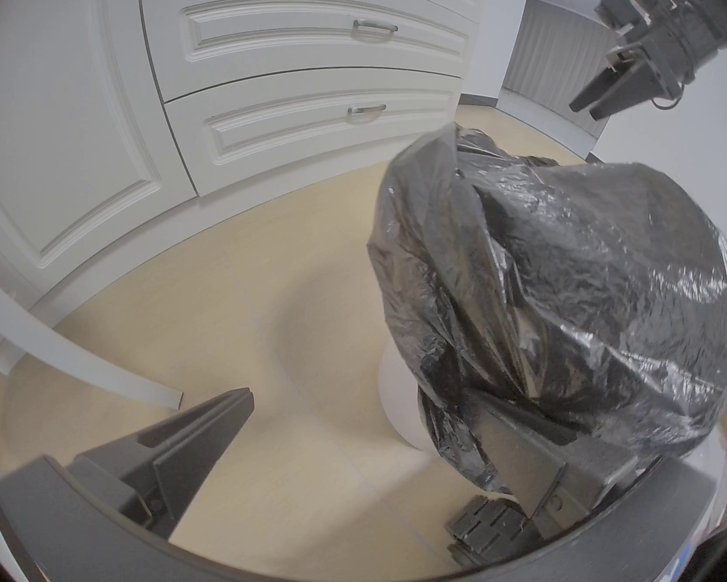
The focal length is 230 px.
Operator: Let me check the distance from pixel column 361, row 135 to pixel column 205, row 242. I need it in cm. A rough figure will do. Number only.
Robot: 43
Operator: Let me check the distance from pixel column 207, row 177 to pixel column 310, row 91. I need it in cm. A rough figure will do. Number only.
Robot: 25
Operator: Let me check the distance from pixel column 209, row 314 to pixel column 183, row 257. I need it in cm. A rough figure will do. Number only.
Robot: 16
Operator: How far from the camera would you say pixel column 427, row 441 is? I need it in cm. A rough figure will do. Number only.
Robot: 25
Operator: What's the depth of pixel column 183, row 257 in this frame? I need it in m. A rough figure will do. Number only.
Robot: 0.37
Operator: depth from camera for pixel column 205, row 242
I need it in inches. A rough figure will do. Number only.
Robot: 16
